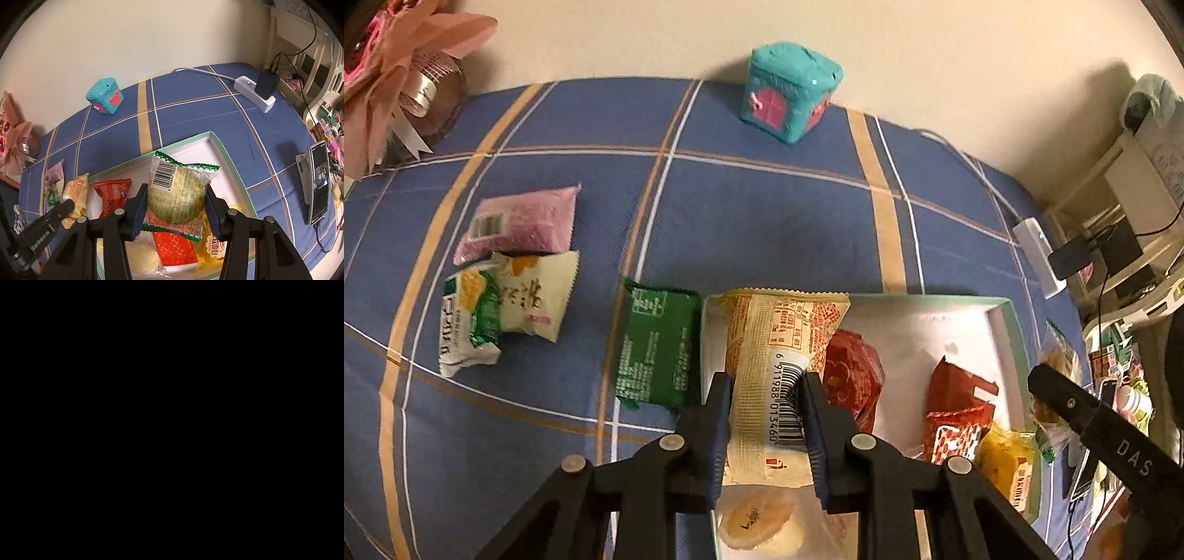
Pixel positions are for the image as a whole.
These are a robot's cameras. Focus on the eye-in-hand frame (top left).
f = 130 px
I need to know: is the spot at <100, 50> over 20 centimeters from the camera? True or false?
true
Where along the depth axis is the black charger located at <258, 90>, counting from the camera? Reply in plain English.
The black charger located at <258, 90> sits about 24.5 centimeters away.
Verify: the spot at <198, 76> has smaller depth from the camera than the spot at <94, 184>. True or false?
false
